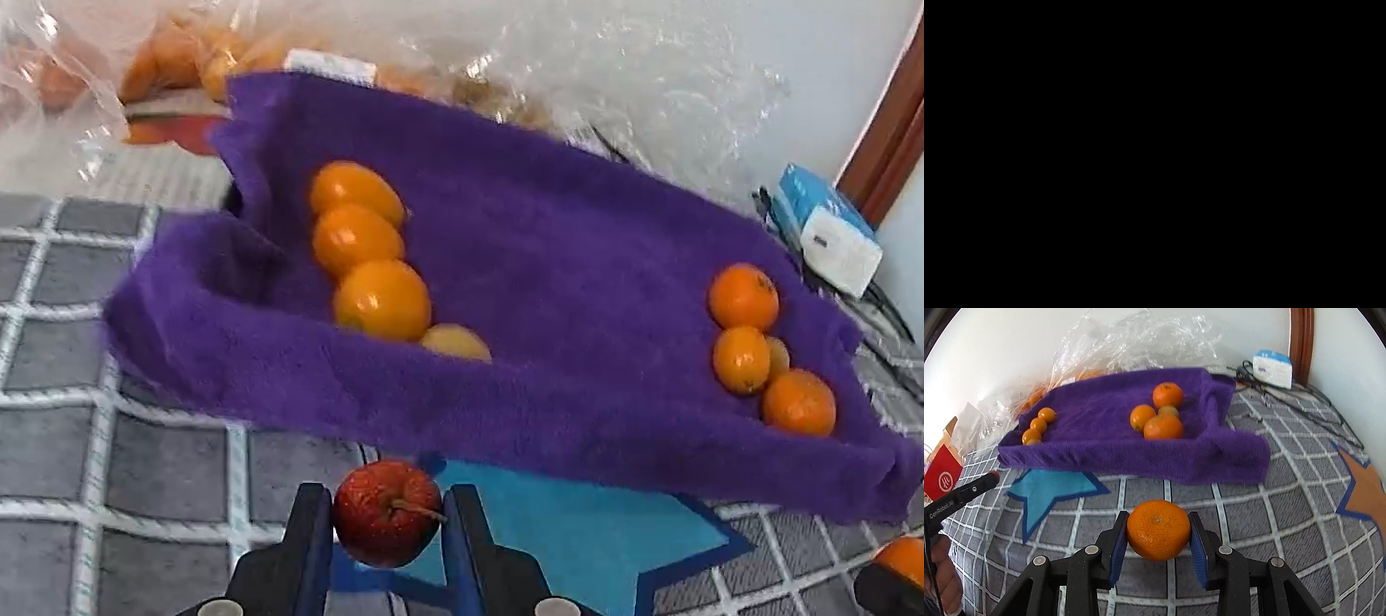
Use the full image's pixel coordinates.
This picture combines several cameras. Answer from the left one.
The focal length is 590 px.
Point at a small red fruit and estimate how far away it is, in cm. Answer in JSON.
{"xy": [386, 513], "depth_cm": 11.6}
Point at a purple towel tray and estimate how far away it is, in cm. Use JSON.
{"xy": [548, 253], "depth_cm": 28.9}
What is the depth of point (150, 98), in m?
0.33
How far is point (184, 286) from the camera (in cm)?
16.2
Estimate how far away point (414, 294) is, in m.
0.20
